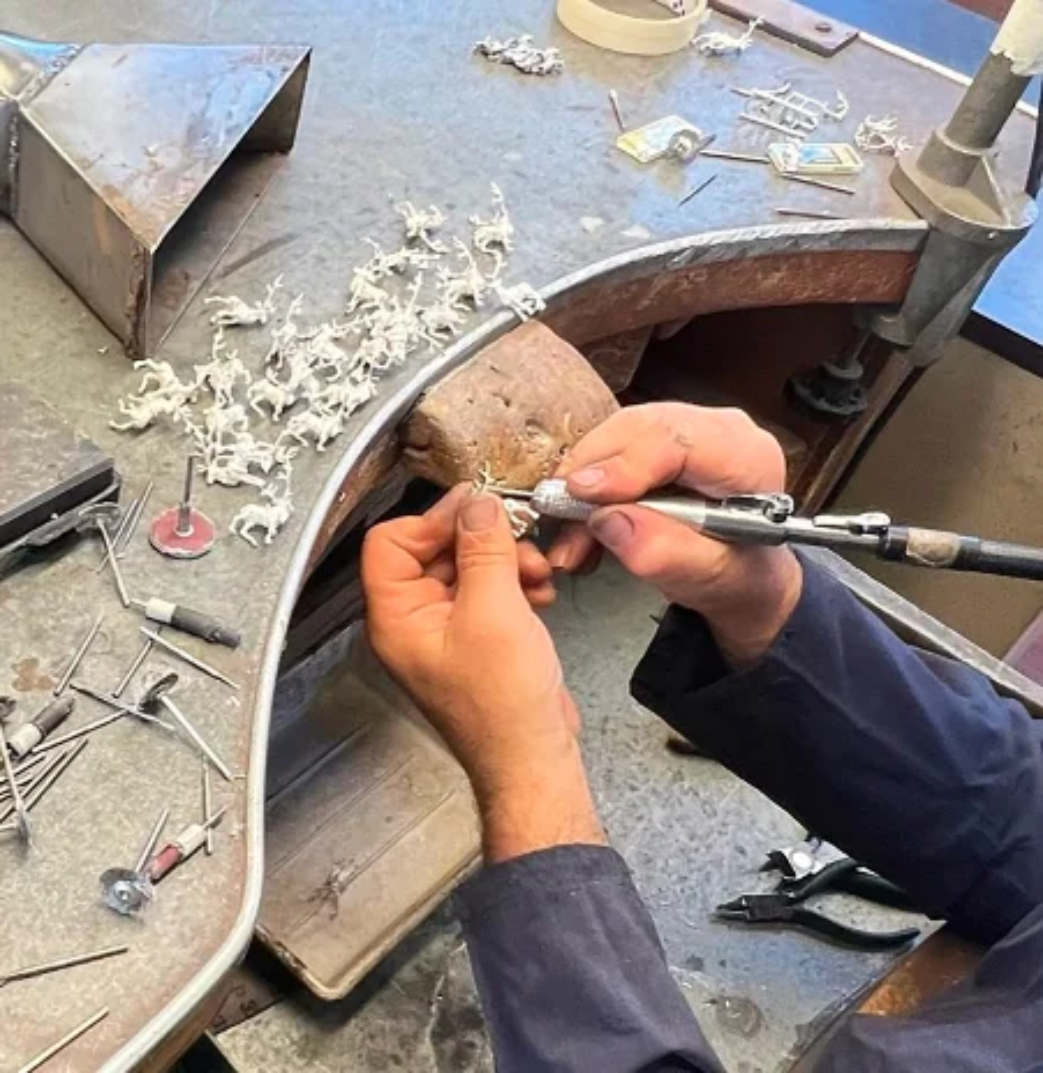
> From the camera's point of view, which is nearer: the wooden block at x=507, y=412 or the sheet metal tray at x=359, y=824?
The wooden block.
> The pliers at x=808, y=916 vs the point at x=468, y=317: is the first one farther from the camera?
Yes.
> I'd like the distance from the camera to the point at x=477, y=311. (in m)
Approximately 1.029 m.
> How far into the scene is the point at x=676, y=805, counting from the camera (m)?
Approximately 1.342 m.
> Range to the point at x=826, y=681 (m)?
Approximately 1.015 m.
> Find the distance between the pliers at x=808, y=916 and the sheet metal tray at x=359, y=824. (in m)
Approximately 0.286 m.
